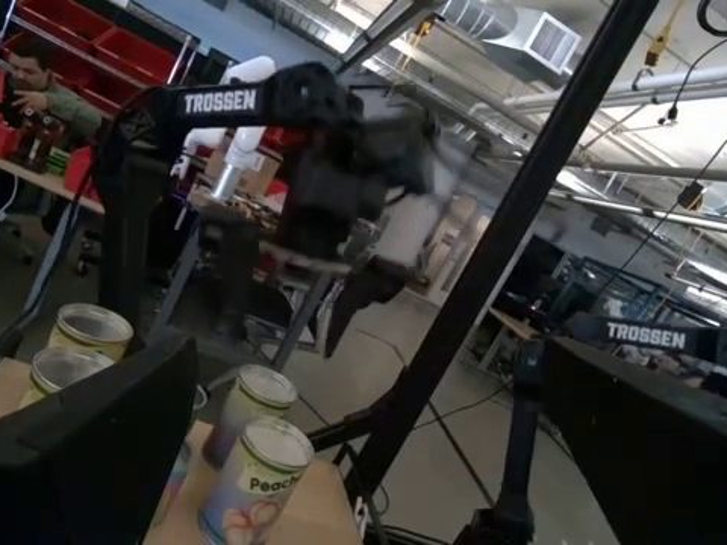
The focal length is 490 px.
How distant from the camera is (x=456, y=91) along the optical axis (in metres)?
4.64

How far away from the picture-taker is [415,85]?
4.67 meters

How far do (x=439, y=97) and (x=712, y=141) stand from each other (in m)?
2.19

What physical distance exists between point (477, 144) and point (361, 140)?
454.2cm

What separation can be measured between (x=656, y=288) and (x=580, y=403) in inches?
214.89

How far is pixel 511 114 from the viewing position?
434.3 cm

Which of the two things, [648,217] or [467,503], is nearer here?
[467,503]

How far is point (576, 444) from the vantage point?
9.7 cm

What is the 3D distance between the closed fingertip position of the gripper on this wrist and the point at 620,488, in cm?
5.0

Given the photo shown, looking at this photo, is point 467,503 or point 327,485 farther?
point 467,503

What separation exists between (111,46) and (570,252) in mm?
4388

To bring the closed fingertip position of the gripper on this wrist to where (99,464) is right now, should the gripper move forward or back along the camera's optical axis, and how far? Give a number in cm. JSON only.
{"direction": "back", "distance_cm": 4.4}

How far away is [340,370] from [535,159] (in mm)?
2974

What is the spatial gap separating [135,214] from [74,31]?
387.4 cm

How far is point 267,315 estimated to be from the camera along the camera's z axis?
258.6 cm

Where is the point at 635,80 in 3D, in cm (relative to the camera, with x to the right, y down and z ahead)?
(166.7, -118.0, 310.7)

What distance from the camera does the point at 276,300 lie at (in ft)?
8.85

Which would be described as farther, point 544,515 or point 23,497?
point 544,515

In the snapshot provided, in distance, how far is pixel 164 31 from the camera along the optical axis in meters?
3.74

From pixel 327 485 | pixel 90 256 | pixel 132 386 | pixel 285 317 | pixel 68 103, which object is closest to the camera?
pixel 132 386

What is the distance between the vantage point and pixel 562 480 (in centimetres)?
414.3

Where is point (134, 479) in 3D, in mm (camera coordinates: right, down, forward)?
(-37, 34, 77)

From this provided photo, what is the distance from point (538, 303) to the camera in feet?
16.12

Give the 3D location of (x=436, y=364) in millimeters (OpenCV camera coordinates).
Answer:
(92, 117, 632)

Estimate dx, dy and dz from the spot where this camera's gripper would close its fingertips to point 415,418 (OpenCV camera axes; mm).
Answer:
(63, 171, 534)

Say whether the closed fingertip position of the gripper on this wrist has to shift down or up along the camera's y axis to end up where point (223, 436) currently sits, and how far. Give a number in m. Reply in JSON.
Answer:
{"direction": "down", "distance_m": 0.146}

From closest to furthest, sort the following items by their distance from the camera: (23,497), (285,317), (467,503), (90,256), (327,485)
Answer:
1. (23,497)
2. (327,485)
3. (285,317)
4. (467,503)
5. (90,256)
